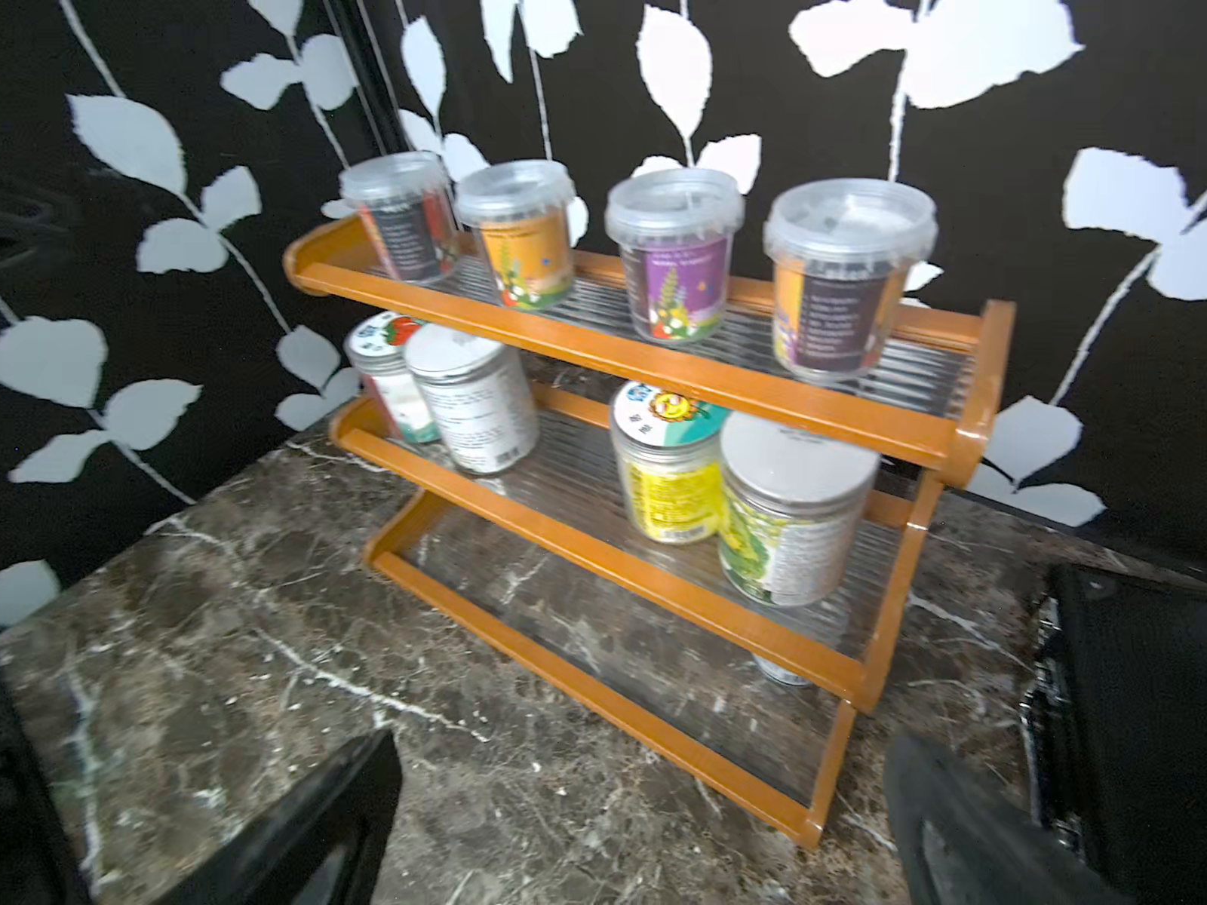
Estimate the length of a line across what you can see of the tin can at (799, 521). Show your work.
Real size: about 7.1 cm
Edge pixels: (724, 499), (853, 537)
Size in the image = sqrt((853 - 724)^2 + (537 - 499)^2) = 134 px
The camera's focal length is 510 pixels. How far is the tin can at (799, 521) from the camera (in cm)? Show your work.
Distance = focal length * real size / size in the image = 510 * 7.1 / 134 = 27.0 cm
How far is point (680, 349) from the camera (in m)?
0.28
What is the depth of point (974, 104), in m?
0.39
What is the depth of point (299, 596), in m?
0.56
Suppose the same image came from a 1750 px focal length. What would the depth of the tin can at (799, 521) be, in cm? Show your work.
Distance = focal length * real size / size in the image = 1750 * 7.1 / 134 = 92.7 cm
